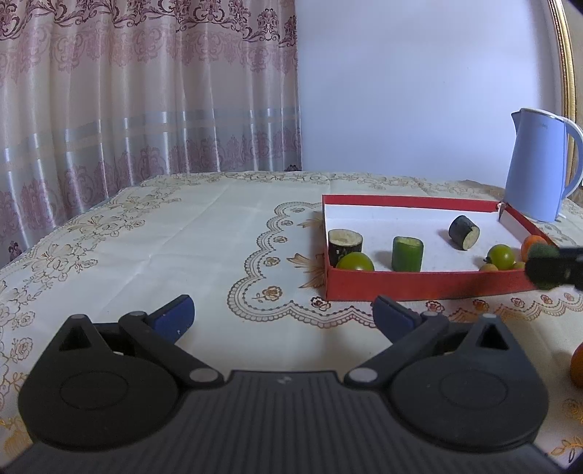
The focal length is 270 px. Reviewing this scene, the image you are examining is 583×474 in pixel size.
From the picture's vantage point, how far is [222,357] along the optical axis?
6.85 inches

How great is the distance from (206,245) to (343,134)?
106.4 cm

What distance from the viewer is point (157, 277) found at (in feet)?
0.86

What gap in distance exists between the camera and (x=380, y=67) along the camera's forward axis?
974 mm

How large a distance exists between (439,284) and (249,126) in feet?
3.57

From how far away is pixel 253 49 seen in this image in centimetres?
101.3

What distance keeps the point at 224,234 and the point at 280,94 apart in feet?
3.57

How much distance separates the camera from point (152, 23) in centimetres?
59.3

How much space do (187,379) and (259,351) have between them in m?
0.13

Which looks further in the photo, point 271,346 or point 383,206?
point 383,206

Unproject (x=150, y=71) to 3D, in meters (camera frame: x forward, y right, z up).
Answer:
(0.669, -0.421, 0.502)

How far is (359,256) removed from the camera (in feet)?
0.77

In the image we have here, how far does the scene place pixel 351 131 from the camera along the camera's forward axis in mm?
1175

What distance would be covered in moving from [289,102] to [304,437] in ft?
4.55

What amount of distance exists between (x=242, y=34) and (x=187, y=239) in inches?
39.05

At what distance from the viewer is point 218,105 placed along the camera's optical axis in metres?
0.91

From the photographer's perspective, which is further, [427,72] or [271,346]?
[427,72]

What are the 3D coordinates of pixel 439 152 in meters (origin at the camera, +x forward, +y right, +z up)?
(0.989, 0.660, 0.335)

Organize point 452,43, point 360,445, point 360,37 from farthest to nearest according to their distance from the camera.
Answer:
point 360,37 > point 452,43 > point 360,445

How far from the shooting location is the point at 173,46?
2.332ft

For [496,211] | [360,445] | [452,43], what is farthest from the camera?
[452,43]

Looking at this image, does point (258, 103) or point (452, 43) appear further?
point (258, 103)

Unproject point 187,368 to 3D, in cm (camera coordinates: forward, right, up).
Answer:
(6.3, -2.6, -3.6)
